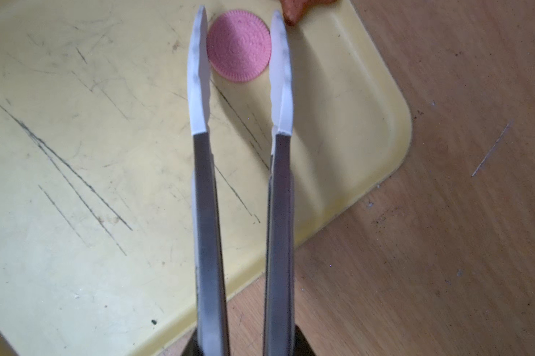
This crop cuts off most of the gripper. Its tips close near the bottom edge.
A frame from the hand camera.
[INFO] sideways offset of the yellow tray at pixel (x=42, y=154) from fingertips: 4.9 in to the left
[INFO] approach-axis distance from the fingertips to the pink cookie: 5.0 in
[INFO] TCP approach distance the yellow tray: 3.3 in
